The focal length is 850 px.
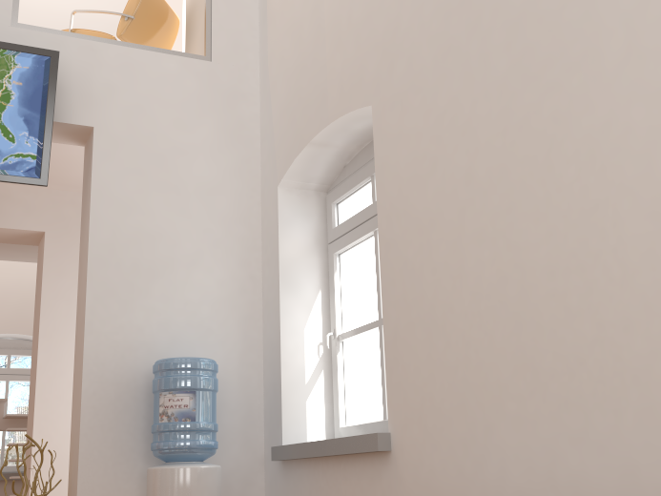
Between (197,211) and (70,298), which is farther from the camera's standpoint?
(70,298)

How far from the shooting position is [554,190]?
294 cm

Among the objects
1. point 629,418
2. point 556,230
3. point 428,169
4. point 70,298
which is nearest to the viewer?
point 629,418

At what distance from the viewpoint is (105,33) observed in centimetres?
554

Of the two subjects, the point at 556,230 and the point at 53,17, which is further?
the point at 53,17

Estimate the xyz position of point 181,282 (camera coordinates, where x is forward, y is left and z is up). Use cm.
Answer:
(530, 93, -22)

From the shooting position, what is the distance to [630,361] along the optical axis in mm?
2556

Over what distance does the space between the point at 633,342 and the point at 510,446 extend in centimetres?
70

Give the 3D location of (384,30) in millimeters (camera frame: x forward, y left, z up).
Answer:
(4216, -271, 1089)

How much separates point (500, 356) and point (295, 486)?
2.06 metres

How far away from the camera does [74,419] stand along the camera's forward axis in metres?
5.03

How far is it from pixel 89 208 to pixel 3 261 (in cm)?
648

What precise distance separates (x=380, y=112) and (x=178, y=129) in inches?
73.1

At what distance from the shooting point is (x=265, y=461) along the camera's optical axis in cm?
522

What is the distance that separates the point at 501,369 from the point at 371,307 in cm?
238

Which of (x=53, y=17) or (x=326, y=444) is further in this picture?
(x=53, y=17)

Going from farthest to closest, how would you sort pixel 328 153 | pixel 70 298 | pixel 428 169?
pixel 70 298, pixel 328 153, pixel 428 169

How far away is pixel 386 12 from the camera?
4214 mm

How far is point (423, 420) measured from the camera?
3592 mm

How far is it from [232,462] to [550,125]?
310 centimetres

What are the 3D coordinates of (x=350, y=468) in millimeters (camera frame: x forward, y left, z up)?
(4172, -98, -1085)

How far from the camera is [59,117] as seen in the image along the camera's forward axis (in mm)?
5238

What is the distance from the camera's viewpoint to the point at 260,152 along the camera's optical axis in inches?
227
